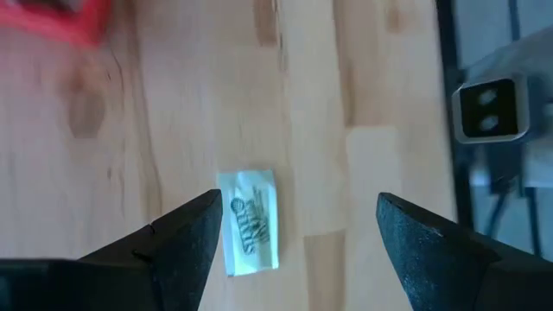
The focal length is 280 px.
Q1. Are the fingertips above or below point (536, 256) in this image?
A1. above

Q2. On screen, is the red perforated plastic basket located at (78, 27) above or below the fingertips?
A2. above

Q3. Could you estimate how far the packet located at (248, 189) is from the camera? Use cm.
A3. 17.6 cm

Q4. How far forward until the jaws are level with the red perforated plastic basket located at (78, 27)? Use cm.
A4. 6.3 cm

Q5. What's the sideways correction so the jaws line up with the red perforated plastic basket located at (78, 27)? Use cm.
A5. left: 11.5 cm

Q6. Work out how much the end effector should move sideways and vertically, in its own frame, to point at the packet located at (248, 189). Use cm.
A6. left: 2.9 cm, down: 2.3 cm

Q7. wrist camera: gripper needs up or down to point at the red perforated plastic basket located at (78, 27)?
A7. up

